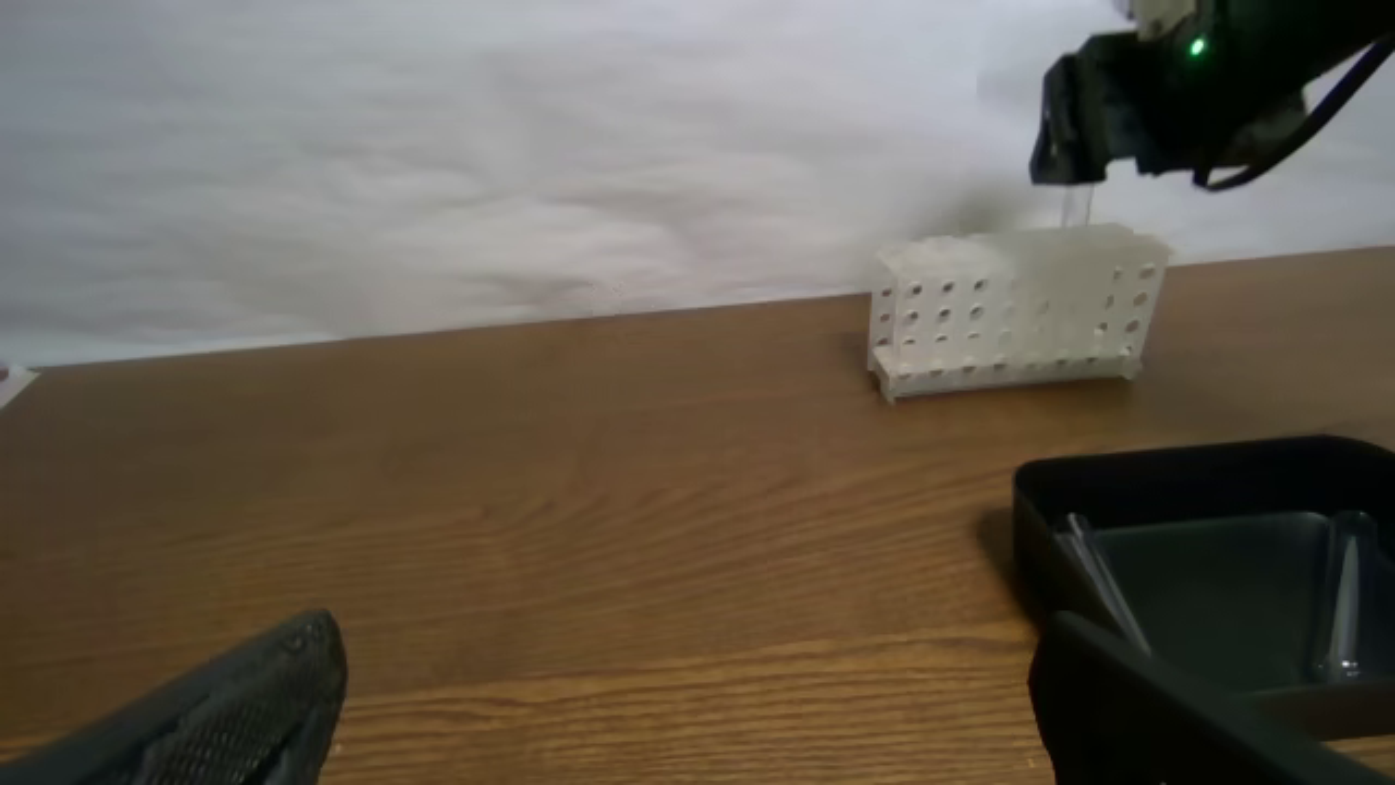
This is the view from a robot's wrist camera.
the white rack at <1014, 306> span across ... 10 cm
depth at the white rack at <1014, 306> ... 46 cm
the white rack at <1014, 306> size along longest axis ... 19 cm
